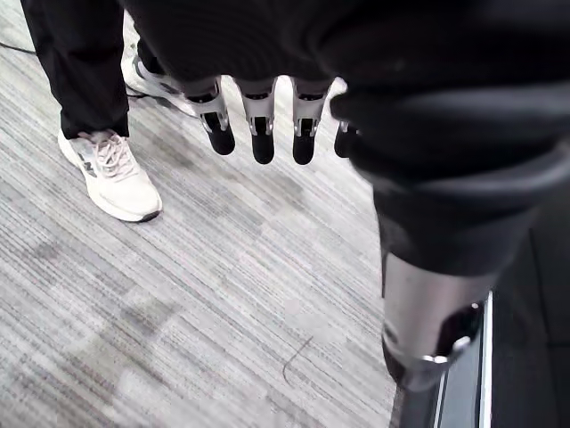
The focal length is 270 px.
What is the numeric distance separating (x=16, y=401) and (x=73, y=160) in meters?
0.421

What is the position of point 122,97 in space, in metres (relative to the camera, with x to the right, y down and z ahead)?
(-0.336, -0.246, 0.536)

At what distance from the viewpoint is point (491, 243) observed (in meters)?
0.064

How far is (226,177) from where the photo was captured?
70.2 centimetres

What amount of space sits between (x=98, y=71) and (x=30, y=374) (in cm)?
49.1

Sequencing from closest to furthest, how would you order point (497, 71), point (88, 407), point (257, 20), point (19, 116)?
point (497, 71), point (257, 20), point (88, 407), point (19, 116)

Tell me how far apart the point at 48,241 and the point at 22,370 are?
0.670 feet

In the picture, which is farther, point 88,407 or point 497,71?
point 88,407

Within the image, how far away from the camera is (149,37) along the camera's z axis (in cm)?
8.0

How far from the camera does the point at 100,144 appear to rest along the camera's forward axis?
541 millimetres

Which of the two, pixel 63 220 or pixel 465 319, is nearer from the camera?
pixel 465 319

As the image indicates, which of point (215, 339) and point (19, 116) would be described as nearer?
point (215, 339)

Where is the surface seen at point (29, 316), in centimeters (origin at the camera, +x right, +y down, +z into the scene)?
(-39.8, 14.4, 40.6)

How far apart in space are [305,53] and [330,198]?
0.771 meters

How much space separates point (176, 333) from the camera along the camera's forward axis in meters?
0.476

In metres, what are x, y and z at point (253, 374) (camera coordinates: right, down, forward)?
(-0.070, 0.278, 0.492)

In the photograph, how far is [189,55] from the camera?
8.4cm

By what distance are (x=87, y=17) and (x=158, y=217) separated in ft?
1.130

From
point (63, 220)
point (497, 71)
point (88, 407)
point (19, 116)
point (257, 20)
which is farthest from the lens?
point (19, 116)

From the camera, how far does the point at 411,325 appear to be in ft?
0.274

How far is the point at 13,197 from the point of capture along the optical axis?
1.567ft

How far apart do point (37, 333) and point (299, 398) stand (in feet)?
1.439

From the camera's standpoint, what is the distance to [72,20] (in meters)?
0.402
